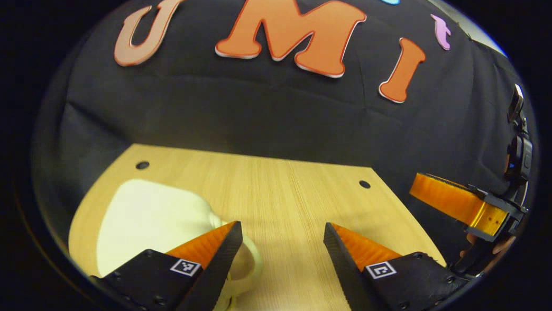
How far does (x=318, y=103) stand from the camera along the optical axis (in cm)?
50.2

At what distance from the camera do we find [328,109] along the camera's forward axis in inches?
20.53

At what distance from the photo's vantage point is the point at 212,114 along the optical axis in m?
0.495

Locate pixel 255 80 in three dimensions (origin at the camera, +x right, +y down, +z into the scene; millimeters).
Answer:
(-60, -236, 426)

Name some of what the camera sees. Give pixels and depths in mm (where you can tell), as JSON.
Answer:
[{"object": "suitcase", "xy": [151, 219]}, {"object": "wooden table", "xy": [291, 197], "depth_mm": 531}]

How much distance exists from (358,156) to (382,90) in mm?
355

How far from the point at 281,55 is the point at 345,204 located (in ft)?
1.880

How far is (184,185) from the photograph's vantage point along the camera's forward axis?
47.7cm

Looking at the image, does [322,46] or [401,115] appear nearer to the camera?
[322,46]

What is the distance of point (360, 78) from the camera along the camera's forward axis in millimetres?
452

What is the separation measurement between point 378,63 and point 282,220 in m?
0.652

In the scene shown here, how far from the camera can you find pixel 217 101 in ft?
1.538

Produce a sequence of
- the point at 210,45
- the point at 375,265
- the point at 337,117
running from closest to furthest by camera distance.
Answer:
the point at 375,265
the point at 210,45
the point at 337,117

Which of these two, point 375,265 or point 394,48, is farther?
point 394,48

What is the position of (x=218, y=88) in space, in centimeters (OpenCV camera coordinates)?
(-17.0, -22.2, 44.1)

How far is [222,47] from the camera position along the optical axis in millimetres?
347

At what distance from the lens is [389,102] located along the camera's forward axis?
0.531m

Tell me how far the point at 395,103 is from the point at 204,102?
71.2 cm
